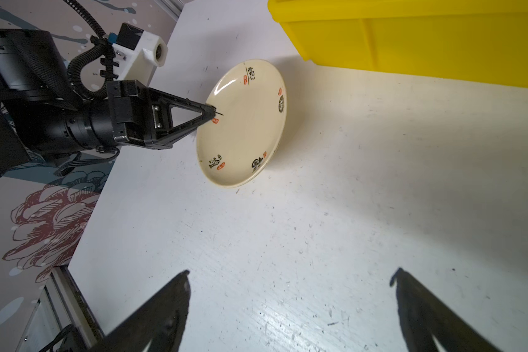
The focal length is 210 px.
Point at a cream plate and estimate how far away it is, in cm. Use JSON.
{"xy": [238, 140], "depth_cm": 29.9}
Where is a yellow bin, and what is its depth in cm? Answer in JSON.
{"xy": [495, 32], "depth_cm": 14.5}
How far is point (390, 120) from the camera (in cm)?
22.5
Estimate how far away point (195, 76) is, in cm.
44.9
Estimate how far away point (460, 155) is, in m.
0.187
